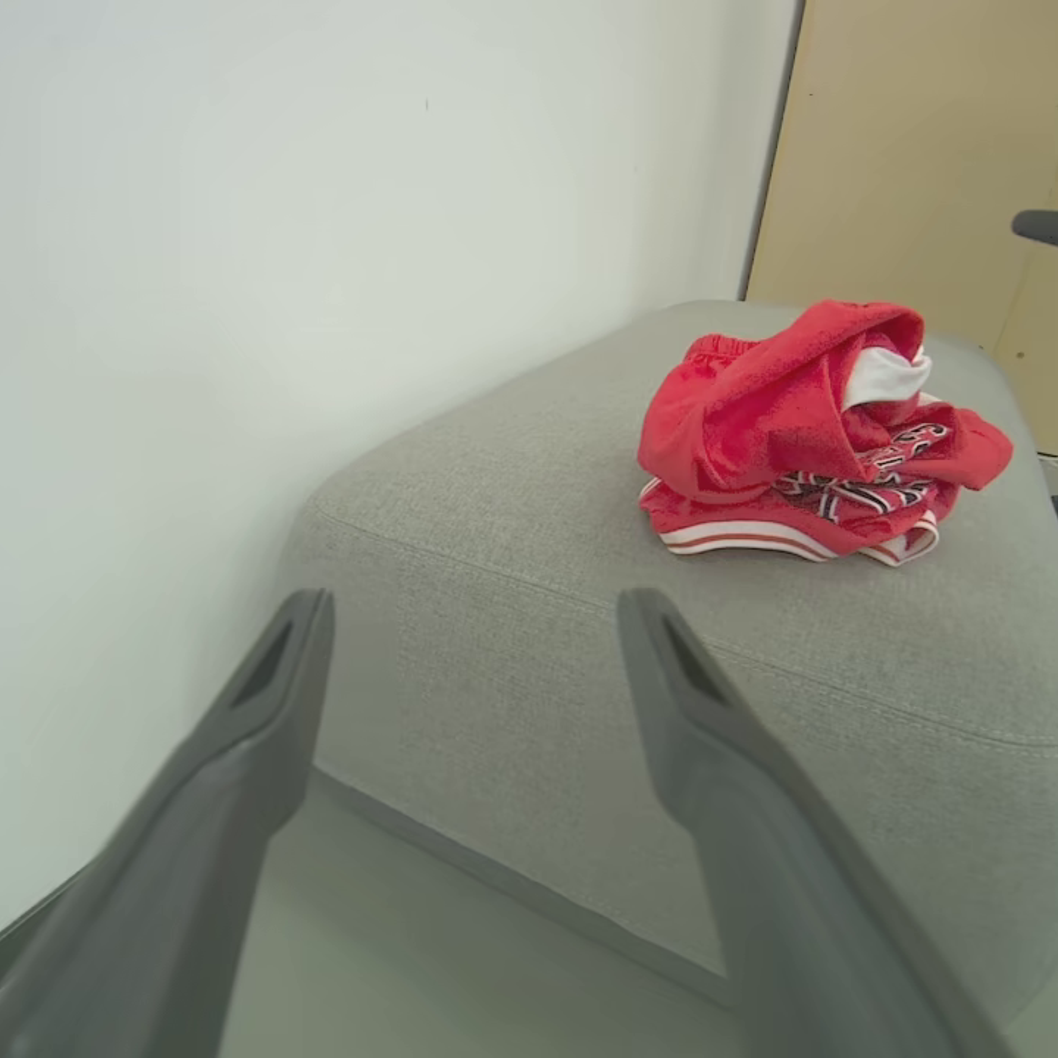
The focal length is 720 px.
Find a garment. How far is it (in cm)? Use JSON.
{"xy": [814, 465], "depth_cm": 37.5}
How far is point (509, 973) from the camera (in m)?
0.552
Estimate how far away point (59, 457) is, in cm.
44.9
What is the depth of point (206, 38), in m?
0.441
